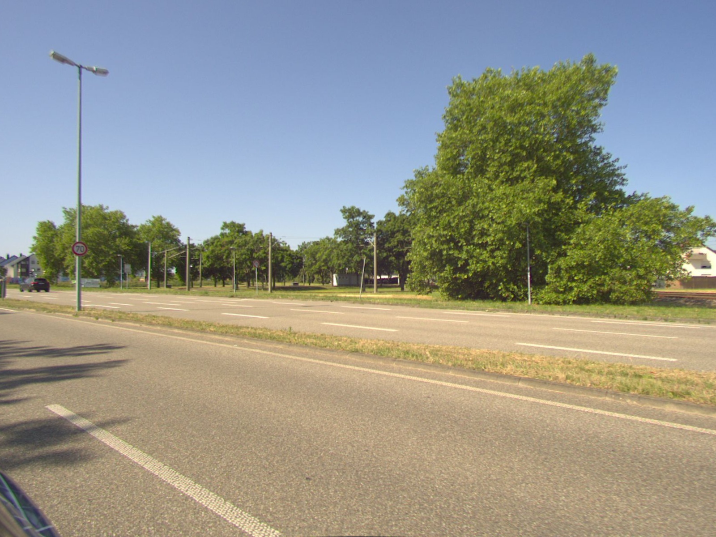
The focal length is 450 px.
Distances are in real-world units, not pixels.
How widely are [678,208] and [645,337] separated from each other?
81.6 feet

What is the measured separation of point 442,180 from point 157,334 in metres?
21.8

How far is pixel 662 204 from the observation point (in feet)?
93.5

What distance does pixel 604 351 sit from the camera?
9416mm

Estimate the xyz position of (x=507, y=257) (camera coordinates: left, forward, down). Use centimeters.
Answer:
(-875, 2609, -61)

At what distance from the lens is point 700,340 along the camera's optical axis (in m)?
11.1

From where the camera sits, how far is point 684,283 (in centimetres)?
2809

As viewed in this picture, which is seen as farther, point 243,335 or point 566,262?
point 566,262

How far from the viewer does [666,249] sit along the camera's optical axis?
92.9 feet

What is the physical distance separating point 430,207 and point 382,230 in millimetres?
39304

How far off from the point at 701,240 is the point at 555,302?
1216 cm

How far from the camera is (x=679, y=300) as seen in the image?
40554 millimetres

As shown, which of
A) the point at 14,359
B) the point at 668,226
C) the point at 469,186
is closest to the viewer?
the point at 14,359

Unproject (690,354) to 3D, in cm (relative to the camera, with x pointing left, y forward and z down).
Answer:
(-675, 900, 170)

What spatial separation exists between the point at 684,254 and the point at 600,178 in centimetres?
728

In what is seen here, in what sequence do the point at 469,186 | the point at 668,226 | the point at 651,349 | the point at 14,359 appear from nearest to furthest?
the point at 14,359
the point at 651,349
the point at 469,186
the point at 668,226

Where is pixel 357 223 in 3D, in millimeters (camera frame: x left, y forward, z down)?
(0, 62001, -6027)

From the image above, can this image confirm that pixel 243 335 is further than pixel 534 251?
No

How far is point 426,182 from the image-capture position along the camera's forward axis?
29333 mm

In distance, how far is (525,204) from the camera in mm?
25892

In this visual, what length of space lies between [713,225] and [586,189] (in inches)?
301

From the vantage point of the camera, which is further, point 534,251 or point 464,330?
point 534,251

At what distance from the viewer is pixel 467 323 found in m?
15.7
